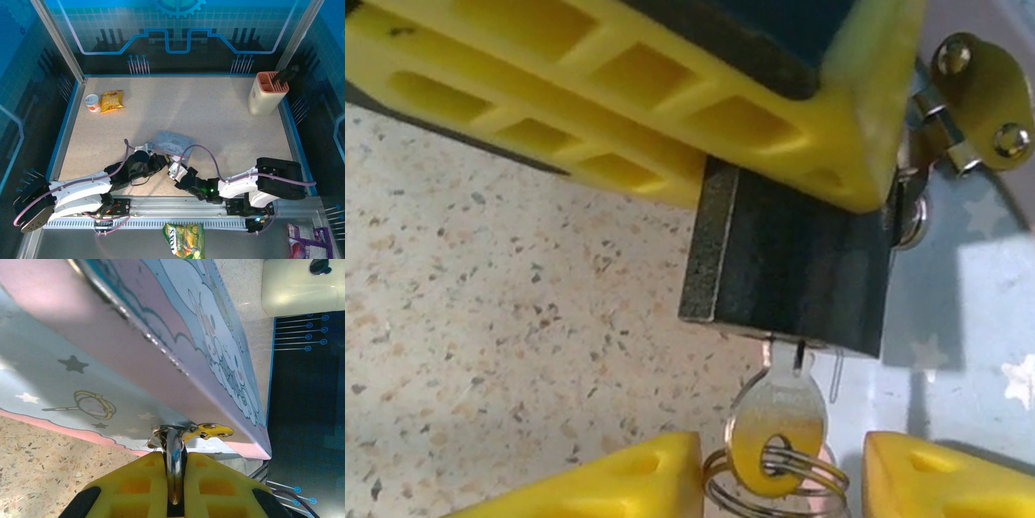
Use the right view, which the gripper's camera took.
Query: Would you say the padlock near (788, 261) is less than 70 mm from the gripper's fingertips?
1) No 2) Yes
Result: 2
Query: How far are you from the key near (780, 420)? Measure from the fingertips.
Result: 13 mm.
